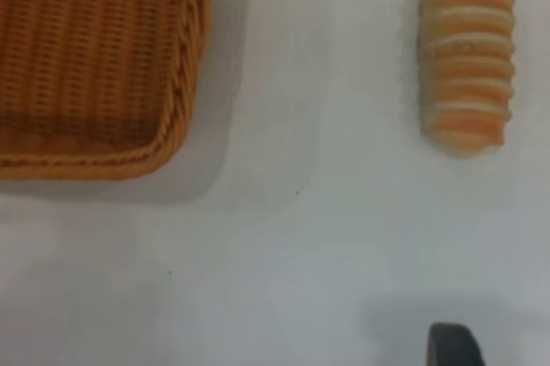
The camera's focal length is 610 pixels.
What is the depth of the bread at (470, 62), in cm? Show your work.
Real span ≈ 6.2 cm
Endpoints: (418, 62), (513, 62)
Span in pixels = 513 - 418 = 95 px
Distance from the camera = focal length * real span / span in pixels = 610 * 6.2 / 95 = 39.8 cm
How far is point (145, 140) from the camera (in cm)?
43.2
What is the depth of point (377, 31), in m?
0.446
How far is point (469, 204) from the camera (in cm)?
42.6
